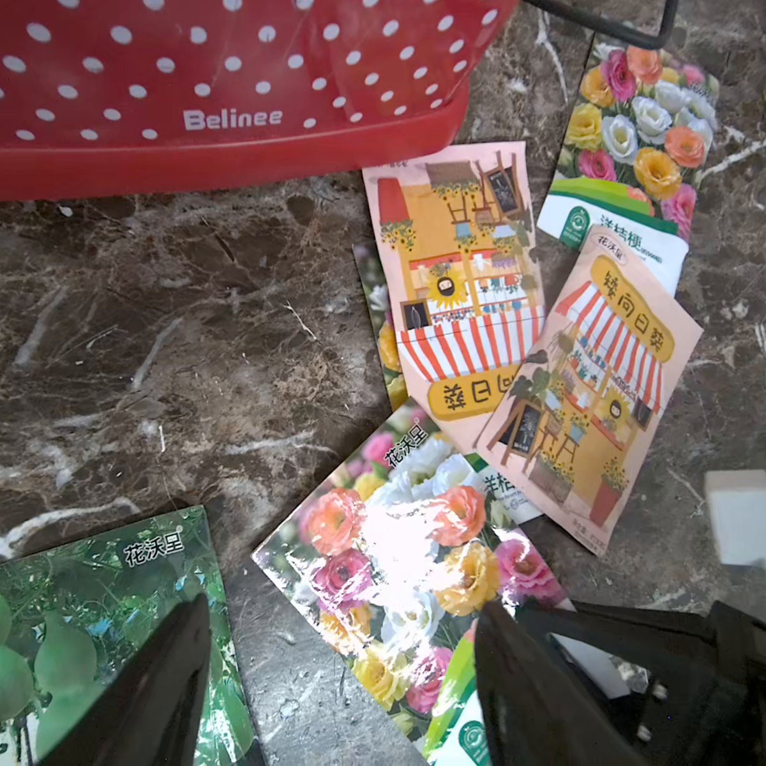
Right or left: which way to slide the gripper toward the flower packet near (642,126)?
right
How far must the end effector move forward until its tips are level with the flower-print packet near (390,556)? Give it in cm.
about 10.2 centimetres
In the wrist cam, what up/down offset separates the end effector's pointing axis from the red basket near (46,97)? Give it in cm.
10.4 centimetres up
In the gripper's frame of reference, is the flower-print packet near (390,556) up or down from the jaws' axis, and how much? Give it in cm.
9.2 centimetres down
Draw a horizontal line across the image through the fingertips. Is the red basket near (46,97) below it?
no
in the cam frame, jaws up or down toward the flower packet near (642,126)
up
